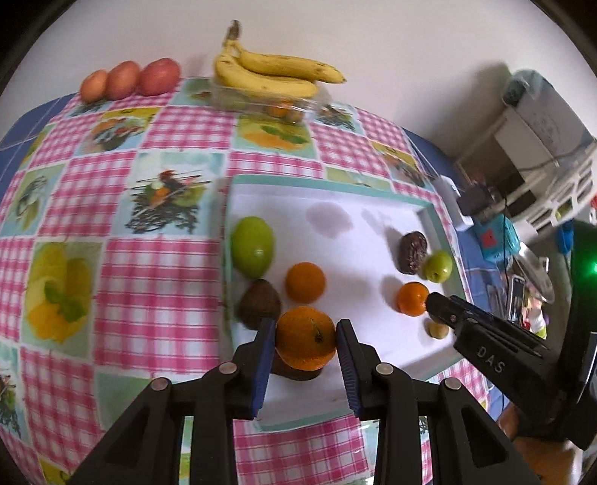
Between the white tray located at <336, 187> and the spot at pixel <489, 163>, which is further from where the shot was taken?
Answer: spot at pixel <489, 163>
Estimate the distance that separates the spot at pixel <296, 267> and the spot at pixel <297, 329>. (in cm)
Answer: 9.0
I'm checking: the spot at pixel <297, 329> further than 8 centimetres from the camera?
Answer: yes
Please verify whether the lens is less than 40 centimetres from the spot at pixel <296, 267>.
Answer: yes
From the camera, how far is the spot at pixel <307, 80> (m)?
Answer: 0.317
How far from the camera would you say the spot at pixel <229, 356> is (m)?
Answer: 0.167
